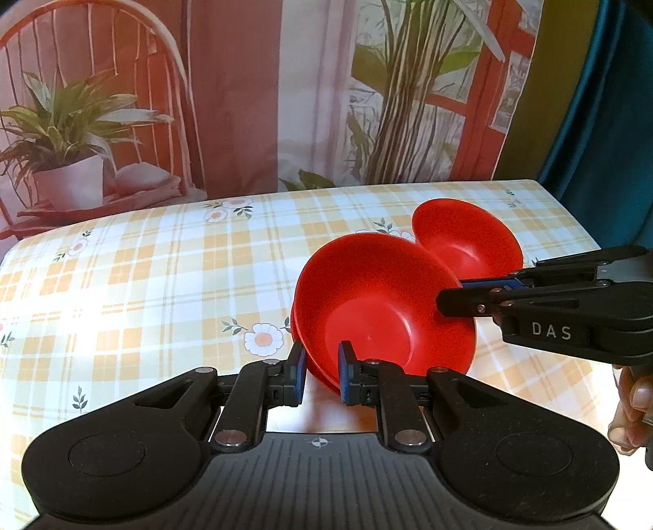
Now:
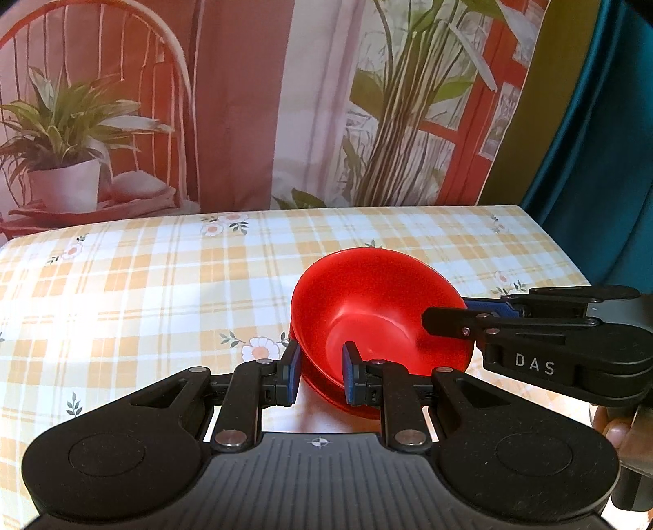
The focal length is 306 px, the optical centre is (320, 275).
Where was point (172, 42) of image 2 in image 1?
[162, 32]
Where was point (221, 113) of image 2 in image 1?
[219, 99]
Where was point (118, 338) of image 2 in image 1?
[122, 330]
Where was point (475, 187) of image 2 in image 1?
[489, 161]
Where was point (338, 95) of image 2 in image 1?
[338, 71]
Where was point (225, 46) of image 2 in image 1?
[217, 31]
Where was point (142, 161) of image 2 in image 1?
[144, 152]
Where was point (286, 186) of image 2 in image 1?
[293, 168]
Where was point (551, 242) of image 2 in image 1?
[570, 217]
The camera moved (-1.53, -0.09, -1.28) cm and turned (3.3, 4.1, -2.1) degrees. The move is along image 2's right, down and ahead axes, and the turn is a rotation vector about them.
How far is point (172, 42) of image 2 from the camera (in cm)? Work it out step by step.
Same point in image 1: (162, 32)
Lens distortion: too large to triangulate
Estimated depth: about 25.4 cm
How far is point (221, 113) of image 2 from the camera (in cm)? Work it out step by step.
Same point in image 1: (219, 99)
Lens distortion: too large to triangulate
Estimated depth: about 35.1 cm
